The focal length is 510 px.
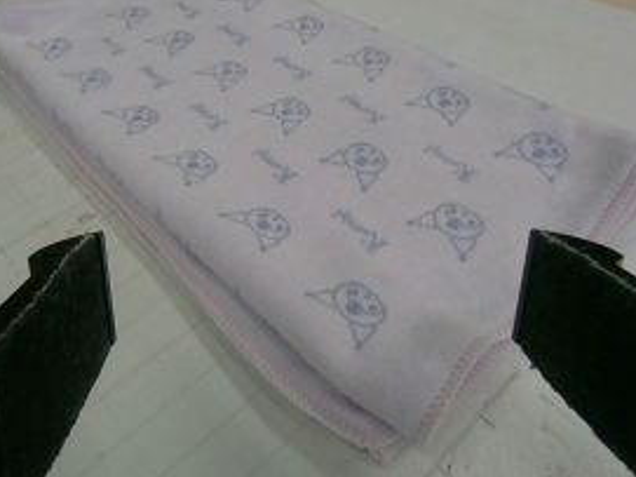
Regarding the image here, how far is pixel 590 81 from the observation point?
302mm

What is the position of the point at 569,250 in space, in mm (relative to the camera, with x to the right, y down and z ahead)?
(43, 2, 93)

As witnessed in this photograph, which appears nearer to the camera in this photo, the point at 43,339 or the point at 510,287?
the point at 43,339

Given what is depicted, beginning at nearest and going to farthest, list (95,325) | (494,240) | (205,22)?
1. (95,325)
2. (494,240)
3. (205,22)

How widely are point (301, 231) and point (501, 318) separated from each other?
0.265 ft

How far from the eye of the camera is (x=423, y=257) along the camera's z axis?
20.5cm

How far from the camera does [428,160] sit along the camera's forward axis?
24.1 cm

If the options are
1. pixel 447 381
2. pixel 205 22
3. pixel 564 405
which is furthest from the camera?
pixel 205 22

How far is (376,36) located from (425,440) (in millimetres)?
225

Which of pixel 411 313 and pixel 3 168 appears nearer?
pixel 411 313

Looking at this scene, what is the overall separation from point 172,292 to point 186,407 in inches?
2.01

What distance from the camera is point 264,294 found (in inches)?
7.42

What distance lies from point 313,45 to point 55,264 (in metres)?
0.257

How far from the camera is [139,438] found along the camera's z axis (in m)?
0.171

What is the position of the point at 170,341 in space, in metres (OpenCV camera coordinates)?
(-0.058, 0.040, 0.194)

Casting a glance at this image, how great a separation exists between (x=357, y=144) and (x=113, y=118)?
13.1 cm

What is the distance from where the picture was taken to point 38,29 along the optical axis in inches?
12.65

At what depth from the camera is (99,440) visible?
17.0cm

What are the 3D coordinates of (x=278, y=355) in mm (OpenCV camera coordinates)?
(-15, 43, 186)

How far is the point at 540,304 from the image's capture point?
0.100 m

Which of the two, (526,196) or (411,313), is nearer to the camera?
(411,313)

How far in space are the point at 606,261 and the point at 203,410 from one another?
138mm

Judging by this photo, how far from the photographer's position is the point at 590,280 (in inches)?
3.45
